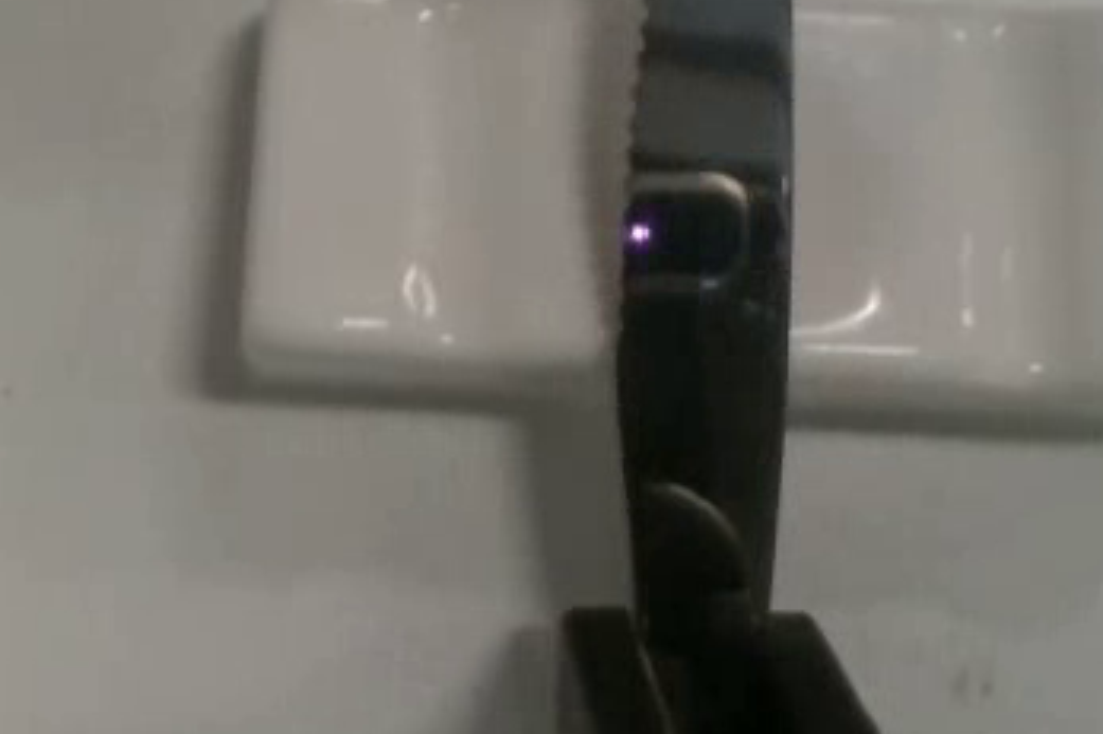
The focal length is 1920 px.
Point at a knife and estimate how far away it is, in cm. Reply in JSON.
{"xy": [707, 230], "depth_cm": 18.6}
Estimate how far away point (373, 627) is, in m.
0.217
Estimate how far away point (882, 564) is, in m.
0.219
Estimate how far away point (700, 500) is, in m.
0.182
